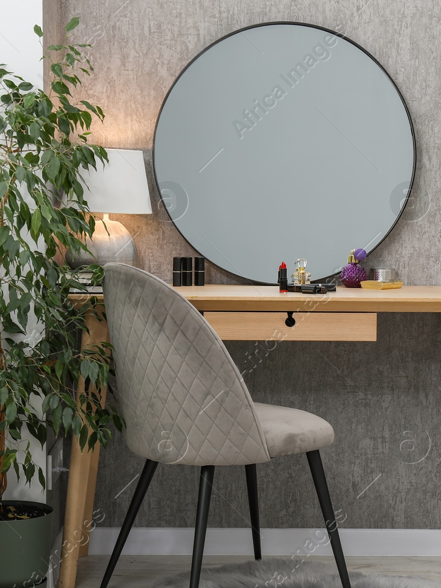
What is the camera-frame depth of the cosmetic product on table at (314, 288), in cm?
219.5
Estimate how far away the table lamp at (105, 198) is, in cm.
231.1
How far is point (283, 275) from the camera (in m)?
2.264
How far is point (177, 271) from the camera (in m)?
2.348
